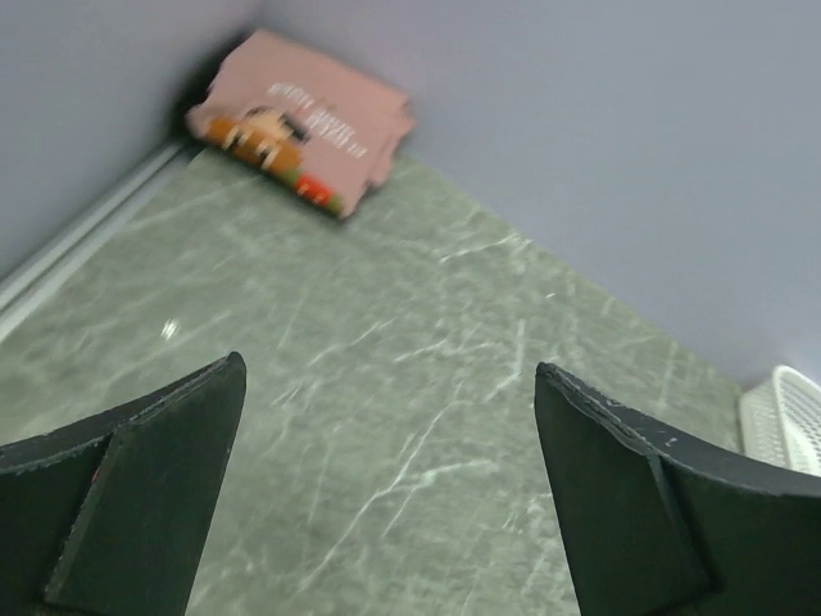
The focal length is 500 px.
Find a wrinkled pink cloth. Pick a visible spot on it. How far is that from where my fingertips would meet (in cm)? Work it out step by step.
Where the fingertips would meet: at (388, 371), depth ~ 14.9 cm
Wrinkled pink cloth: at (354, 118), depth ~ 64.6 cm
Forward = object depth - fingertip depth = 64.6 - 14.9 = 49.7 cm
Right of the fingertips ~ -6.4 cm
Down from the fingertips ~ -26.6 cm
Distance = sqrt(forward**2 + right**2 + down**2) = sqrt(49.7**2 + (-6.4)**2 + (-26.6)**2) = 56.7 cm
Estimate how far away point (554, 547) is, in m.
0.552
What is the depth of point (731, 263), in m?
0.738
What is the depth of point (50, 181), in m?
0.417
